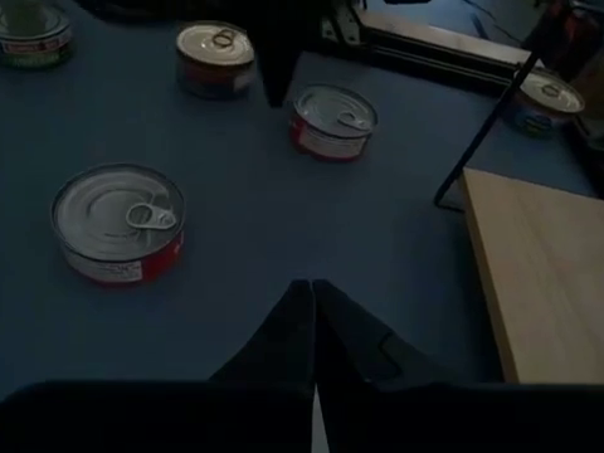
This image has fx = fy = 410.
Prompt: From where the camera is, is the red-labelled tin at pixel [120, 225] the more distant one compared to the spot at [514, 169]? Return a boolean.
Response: false

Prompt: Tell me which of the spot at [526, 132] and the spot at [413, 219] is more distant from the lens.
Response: the spot at [526, 132]

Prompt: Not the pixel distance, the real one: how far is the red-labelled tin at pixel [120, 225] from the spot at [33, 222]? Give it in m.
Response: approximately 0.075 meters

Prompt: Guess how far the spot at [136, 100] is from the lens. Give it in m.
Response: approximately 0.391 meters

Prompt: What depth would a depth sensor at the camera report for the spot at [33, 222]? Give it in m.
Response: approximately 0.275 meters

